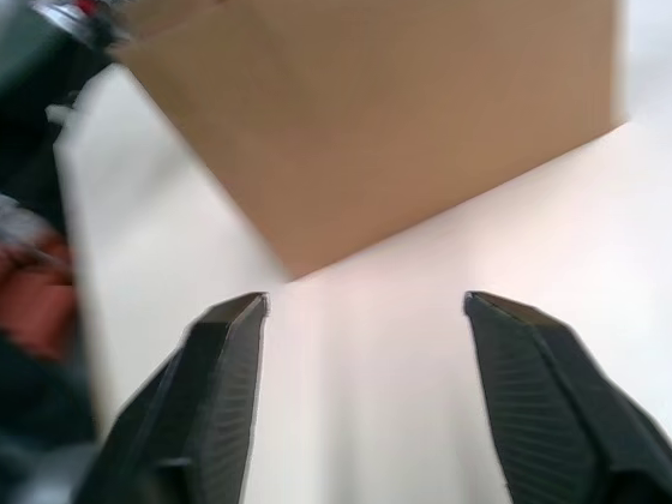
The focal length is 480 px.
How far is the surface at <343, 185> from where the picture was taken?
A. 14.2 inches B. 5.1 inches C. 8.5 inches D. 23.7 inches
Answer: C
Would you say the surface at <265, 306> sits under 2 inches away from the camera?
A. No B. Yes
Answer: A
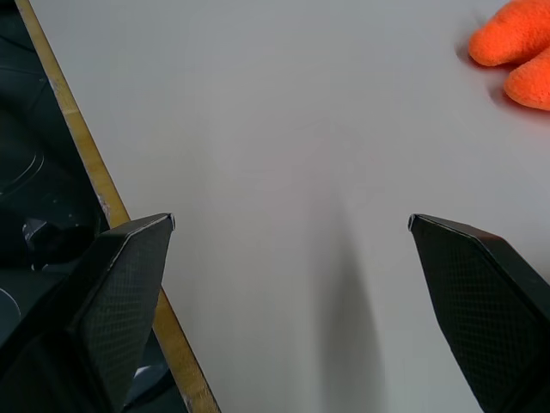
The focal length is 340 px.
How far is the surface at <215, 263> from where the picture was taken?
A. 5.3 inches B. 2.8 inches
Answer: A
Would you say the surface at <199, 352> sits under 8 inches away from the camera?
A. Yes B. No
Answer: A
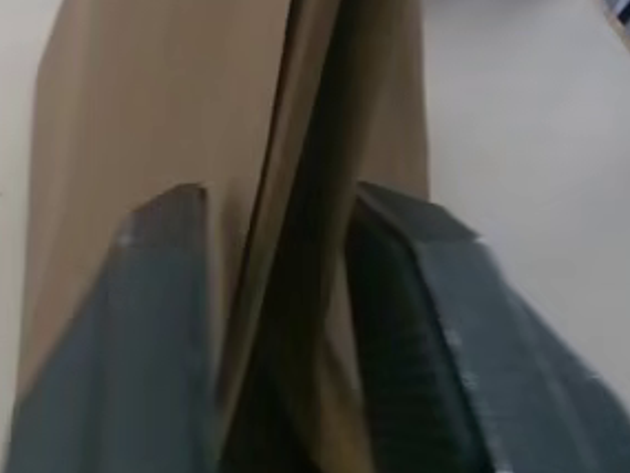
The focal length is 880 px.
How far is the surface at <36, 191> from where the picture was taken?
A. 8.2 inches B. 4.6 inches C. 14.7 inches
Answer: A
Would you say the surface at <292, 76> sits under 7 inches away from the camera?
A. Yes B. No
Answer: A
